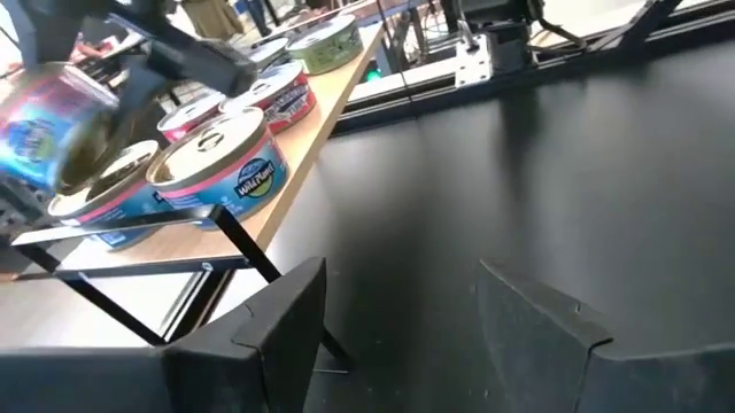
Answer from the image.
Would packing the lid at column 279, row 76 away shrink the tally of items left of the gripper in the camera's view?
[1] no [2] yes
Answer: [2]
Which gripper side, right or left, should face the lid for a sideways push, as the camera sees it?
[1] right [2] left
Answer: [2]
